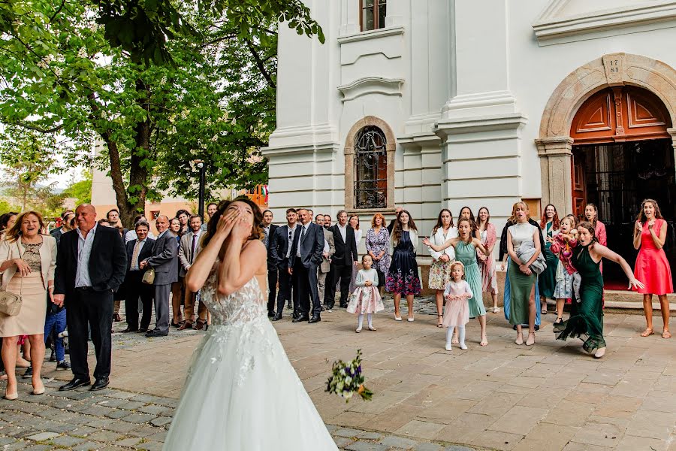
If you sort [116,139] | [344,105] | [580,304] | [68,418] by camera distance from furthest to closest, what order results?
1. [116,139]
2. [344,105]
3. [580,304]
4. [68,418]

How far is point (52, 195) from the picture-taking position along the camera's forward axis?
56250 mm

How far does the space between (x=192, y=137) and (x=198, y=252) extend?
17702 mm

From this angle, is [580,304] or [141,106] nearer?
[580,304]

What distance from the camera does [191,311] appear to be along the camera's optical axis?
1077cm

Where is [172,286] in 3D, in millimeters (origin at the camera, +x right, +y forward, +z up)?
(-3122, 11008, -1154)

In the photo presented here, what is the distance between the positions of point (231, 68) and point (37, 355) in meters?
17.3

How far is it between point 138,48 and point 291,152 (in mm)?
10436

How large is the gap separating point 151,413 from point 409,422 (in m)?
2.49

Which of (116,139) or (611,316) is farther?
(116,139)

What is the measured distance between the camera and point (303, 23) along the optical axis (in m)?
7.82

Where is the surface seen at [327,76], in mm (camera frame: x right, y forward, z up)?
(-279, 16062, 4101)

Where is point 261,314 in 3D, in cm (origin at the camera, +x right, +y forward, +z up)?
(-50, 380, -58)

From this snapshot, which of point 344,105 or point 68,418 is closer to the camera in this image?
point 68,418

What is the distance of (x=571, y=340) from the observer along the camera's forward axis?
347 inches

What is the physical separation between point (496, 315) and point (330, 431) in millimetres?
7201

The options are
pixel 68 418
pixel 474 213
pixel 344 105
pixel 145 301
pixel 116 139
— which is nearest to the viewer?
pixel 68 418

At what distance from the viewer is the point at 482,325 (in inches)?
343

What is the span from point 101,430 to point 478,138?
10051 millimetres

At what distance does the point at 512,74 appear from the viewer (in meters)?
12.9

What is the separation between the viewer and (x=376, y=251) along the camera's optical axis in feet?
37.6

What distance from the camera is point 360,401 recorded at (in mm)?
5938

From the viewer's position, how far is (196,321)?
10.8m
